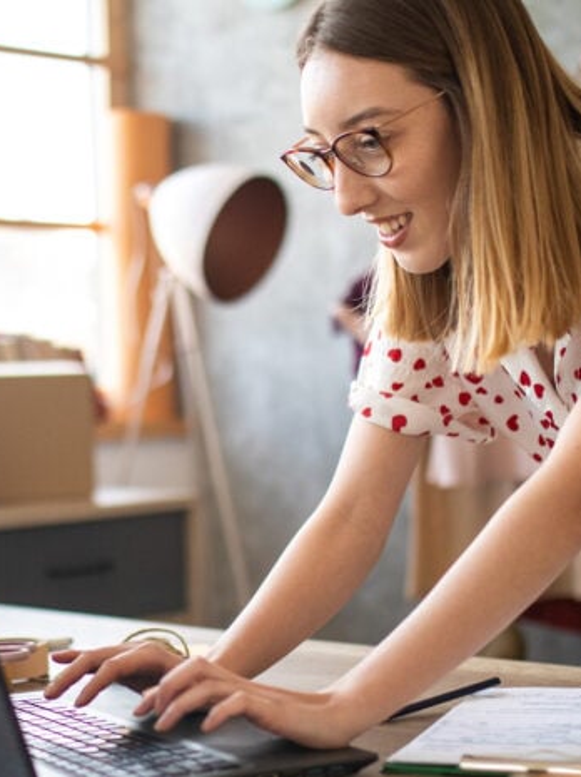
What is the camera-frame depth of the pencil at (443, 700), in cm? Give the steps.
Opposite edges: (387, 718), (502, 679)
Actual size parallel to the image plane ≈ 9.6 cm
Size in pixels = √((502 − 387)² + (718 − 679)²) = 121 px
Focal length ≈ 1550 px
Depth = focal length × actual size / size in pixels = 1550 × 9.6 / 121 = 123.0 cm
